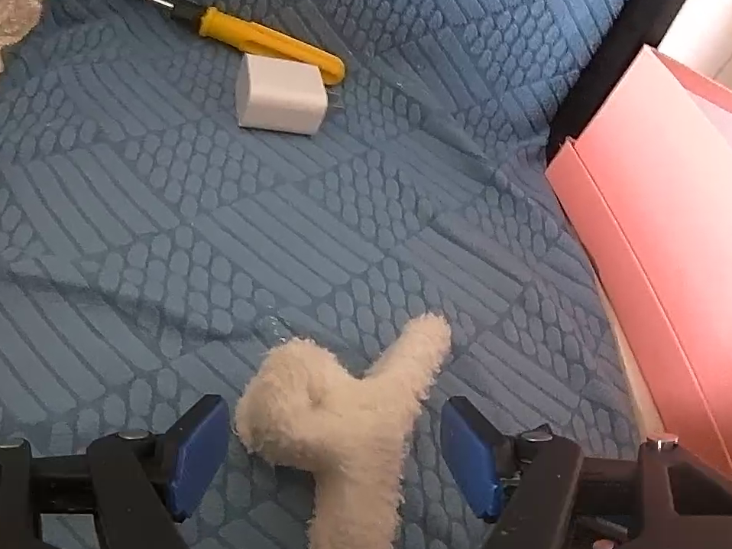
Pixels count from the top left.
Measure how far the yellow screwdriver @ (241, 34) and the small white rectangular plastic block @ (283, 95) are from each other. 7.4cm
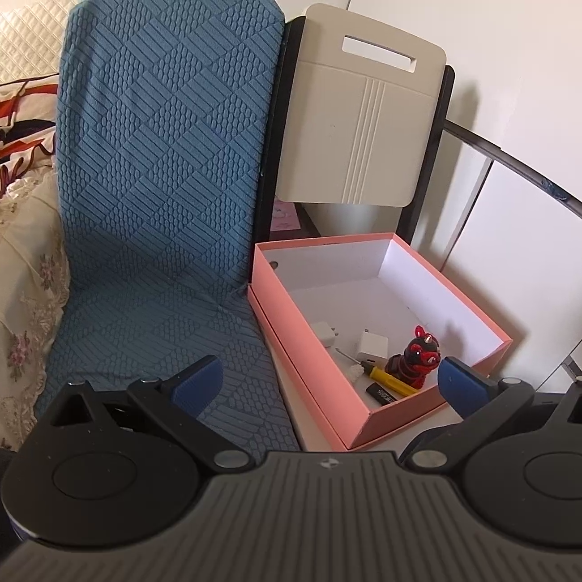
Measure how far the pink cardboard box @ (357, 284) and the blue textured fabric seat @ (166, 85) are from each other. 53.3cm
